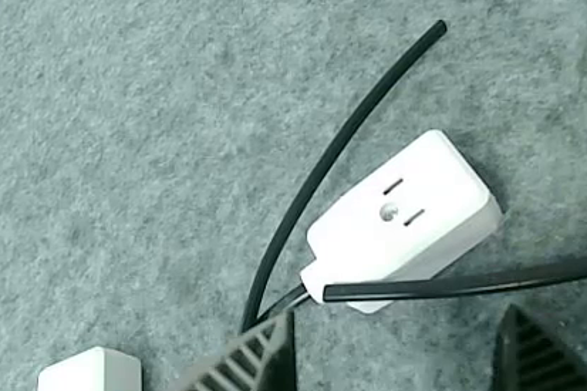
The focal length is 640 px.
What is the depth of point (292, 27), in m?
0.247
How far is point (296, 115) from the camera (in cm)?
23.2
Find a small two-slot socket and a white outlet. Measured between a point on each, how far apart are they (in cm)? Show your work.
Small two-slot socket: pixel (388, 211), depth ≈ 17.8 cm
White outlet: pixel (424, 208), depth ≈ 17.2 cm
Offset in the image plane ≈ 0.9 cm
Depth offset = 17.8 - 17.2 = 0.6 cm
Straight-line distance = sqrt(offset in the image plane^2 + depth offset^2) = sqrt(0.9^2 + 0.6^2) = 1.1 cm
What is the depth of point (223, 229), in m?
0.230
